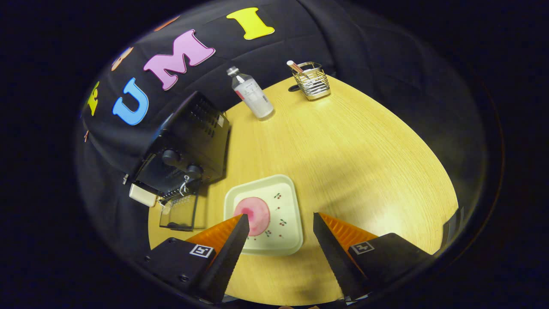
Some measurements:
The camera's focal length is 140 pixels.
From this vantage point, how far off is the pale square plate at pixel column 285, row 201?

0.223 meters

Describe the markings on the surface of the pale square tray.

Small dark specks

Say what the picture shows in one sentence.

The picture shows a two-fingered gripper over a wooden table that holds a pale tray with a pink item, a black appliance, a bottle and a wire basket.

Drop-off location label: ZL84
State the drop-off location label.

The drop-off location label is ZL84.

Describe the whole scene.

A fisheye view looks down on a light wooden table with a black oven-like appliance on the left and a pale square tray holding a round pink item near the gripper. A clear bottle and a small wire basket stand toward the back. Behind the table, colorful letters are attached to a dark cloth backdrop.

